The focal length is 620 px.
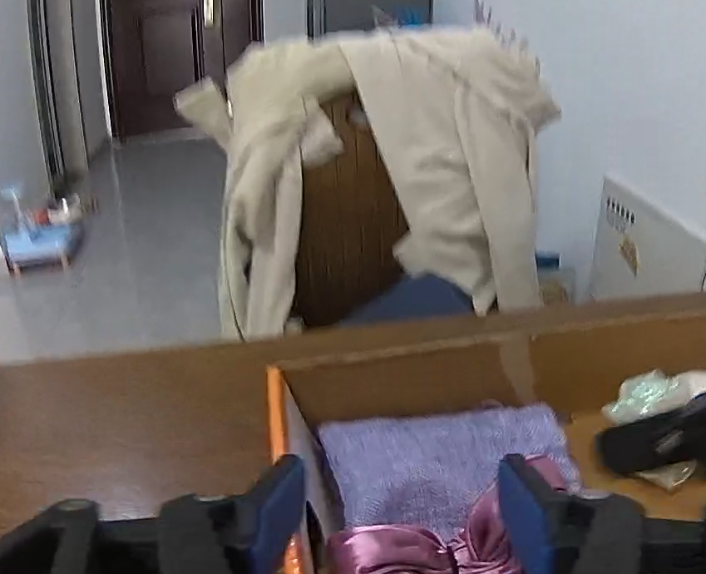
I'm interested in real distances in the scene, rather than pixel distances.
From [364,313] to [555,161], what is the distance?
1017 millimetres

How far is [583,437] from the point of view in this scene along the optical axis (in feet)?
1.211

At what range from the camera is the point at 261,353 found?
0.478 m

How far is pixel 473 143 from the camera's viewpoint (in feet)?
3.099

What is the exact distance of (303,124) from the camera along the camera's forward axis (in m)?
0.919

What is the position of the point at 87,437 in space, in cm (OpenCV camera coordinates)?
(-18.2, 10.0, 38.8)

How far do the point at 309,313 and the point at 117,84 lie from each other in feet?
12.612

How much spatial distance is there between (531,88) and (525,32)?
96.8 centimetres

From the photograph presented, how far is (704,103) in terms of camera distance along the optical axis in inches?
39.33

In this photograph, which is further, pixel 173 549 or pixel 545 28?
pixel 545 28

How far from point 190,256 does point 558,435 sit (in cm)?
228.8

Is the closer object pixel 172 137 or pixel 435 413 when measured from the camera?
pixel 435 413

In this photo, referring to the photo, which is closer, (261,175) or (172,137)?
(261,175)

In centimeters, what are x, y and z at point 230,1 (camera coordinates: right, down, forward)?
(-89.2, -202.0, 402.4)

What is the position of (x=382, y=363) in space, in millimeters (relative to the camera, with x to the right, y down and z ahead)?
(17, 44, 352)

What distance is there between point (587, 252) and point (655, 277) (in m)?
0.318

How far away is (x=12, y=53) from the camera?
8.133ft

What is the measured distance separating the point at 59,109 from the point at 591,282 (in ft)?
10.684

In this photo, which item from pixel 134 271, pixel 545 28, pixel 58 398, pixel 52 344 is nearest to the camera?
pixel 58 398

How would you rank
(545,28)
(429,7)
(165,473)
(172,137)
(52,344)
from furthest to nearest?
(172,137)
(429,7)
(52,344)
(545,28)
(165,473)

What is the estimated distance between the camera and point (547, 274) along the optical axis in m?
1.632

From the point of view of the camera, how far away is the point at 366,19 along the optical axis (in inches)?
105.26

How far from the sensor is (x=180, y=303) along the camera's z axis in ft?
6.980
